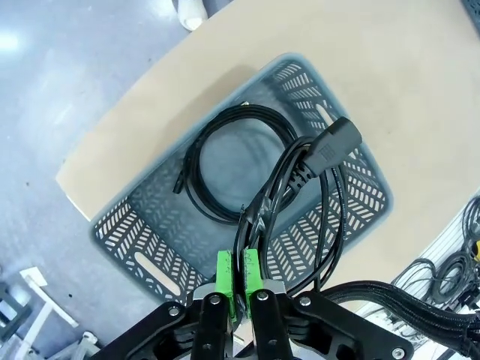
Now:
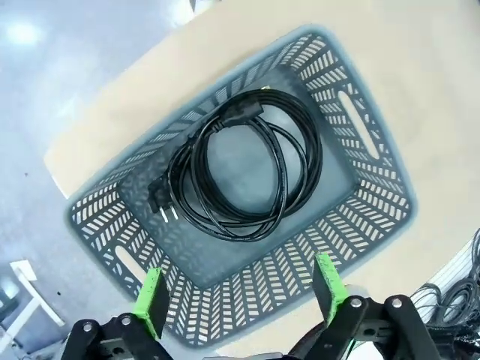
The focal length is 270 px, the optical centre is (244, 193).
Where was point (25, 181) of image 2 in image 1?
[27, 191]
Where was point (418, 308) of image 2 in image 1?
[412, 283]
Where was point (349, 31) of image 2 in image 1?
[327, 38]
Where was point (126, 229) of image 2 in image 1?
[141, 235]
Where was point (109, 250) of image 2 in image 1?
[129, 258]
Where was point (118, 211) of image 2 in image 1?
[132, 221]
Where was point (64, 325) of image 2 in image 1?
[79, 326]
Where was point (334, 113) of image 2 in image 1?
[315, 120]
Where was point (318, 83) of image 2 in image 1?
[298, 95]
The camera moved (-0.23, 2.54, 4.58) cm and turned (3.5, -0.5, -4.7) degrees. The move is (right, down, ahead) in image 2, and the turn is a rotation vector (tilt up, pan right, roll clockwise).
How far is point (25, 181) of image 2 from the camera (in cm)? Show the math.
Match in image 1: (27, 191)
Lens distortion: too large to triangulate
Depth ≈ 110.0 cm
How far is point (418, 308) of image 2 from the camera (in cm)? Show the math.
Match in image 1: (412, 283)
Lens distortion: too large to triangulate
Depth ≈ 65.1 cm
